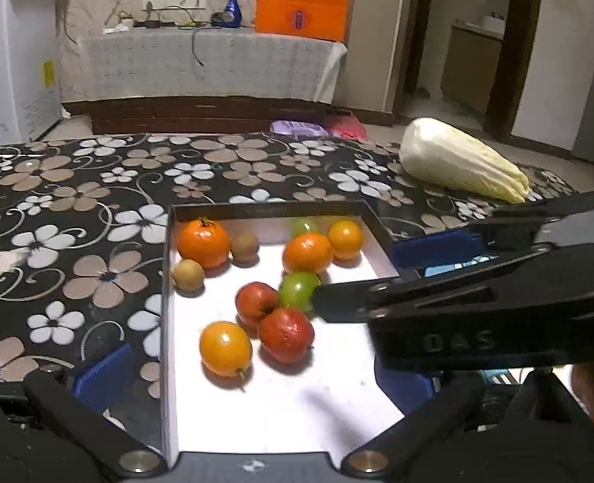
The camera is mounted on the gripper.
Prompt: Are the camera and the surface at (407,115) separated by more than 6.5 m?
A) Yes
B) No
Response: B

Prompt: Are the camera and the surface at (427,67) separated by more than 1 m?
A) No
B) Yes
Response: B

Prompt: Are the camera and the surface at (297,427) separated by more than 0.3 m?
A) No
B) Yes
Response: A

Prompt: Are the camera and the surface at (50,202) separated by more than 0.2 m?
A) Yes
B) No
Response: A

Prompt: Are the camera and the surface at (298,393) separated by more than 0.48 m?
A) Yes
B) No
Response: B

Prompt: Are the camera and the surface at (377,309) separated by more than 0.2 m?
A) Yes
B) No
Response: B

